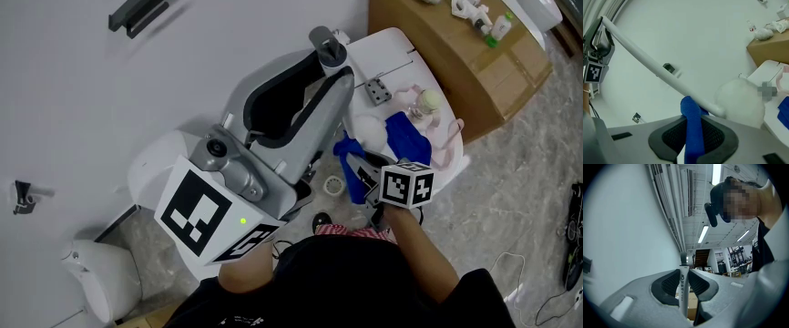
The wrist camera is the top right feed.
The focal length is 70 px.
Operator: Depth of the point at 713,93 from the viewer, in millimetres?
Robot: About 747 mm
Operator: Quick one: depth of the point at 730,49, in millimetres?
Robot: About 572 mm
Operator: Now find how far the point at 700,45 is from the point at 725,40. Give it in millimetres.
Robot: About 269 mm
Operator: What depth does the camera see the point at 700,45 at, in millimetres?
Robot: About 622 mm
